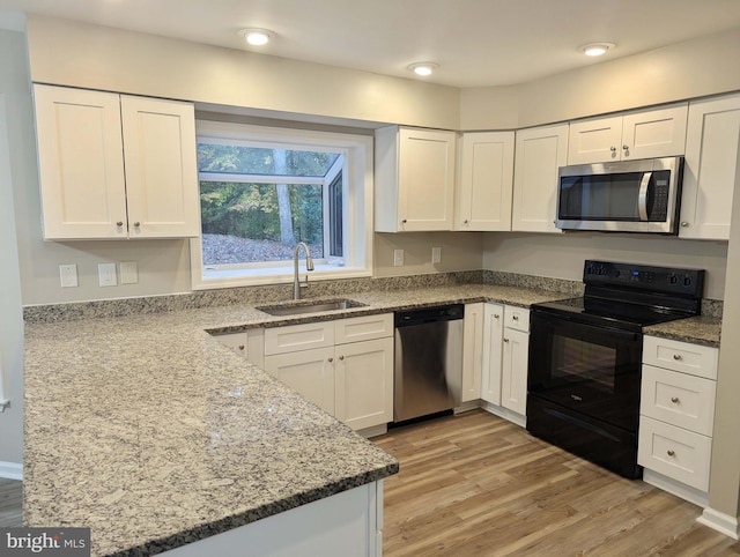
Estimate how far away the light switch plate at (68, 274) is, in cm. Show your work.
Edge pixels: (68, 264), (68, 287)
Actual span ≈ 12.5 cm
Span in pixels = 287 - 264 = 23 px
Focal length ≈ 500 px
Distance from the camera = focal length * actual span / span in pixels = 500 * 12.5 / 23 = 271.7 cm
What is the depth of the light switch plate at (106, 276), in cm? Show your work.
Edge pixels: (107, 262), (107, 286)
Actual span ≈ 13.1 cm
Span in pixels = 286 - 262 = 24 px
Distance from the camera = focal length * actual span / span in pixels = 500 * 13.1 / 24 = 272.9 cm
